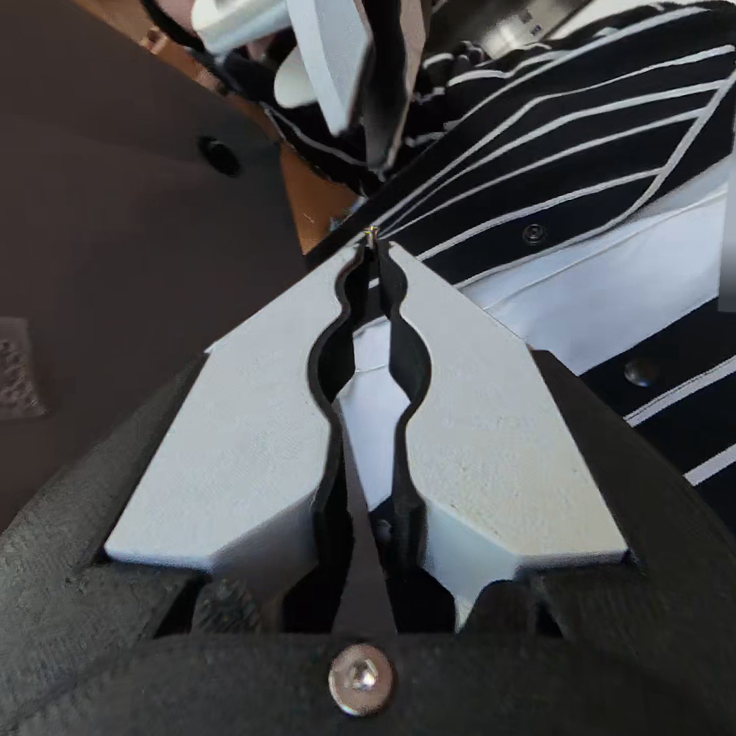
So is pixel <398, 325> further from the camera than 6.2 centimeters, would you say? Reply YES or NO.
YES
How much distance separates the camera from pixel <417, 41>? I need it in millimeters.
166 millimeters
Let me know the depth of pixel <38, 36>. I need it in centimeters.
28.2 centimeters
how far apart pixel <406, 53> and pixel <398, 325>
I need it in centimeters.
10.1 centimeters
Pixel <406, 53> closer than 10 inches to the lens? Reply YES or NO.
YES
